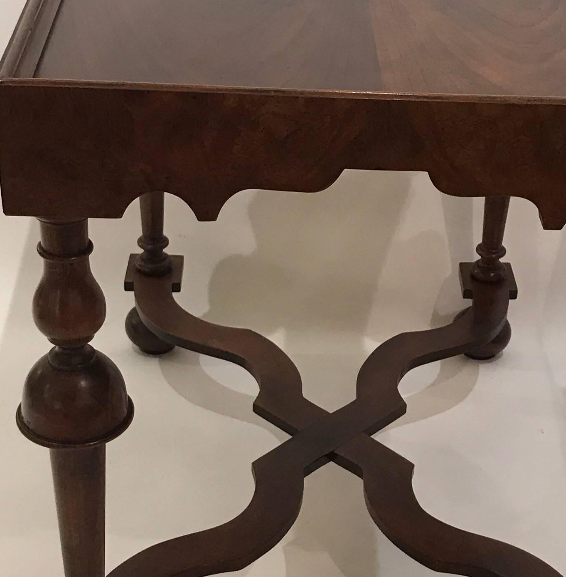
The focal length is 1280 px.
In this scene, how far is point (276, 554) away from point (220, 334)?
28 cm

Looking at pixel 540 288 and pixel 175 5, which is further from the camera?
pixel 540 288

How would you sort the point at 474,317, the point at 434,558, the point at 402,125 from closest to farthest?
1. the point at 402,125
2. the point at 434,558
3. the point at 474,317

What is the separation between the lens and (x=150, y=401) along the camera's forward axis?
1.48 metres

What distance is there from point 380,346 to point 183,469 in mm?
250

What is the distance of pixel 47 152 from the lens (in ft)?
2.48

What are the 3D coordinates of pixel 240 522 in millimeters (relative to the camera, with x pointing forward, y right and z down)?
(1117, -37, 205)

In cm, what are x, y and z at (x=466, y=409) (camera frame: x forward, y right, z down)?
(147, 21, 14)

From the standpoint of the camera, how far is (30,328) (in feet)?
5.25

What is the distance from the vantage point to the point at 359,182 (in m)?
1.67

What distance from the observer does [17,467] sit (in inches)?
53.6

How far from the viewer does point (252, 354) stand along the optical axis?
4.54 feet

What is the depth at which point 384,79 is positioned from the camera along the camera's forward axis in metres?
0.77

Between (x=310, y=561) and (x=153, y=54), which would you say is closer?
(x=153, y=54)

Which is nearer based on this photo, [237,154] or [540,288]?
[237,154]

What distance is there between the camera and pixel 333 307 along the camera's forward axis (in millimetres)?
1660

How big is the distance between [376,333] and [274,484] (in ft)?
1.61

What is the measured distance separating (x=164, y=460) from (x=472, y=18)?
68 centimetres

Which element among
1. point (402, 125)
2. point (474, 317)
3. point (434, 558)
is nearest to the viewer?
point (402, 125)

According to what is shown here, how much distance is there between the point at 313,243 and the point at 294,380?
1.17ft

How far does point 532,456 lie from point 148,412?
0.43 metres

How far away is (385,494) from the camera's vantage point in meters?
1.18

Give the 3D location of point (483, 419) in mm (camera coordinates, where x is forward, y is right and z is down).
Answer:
(1455, 230, 150)
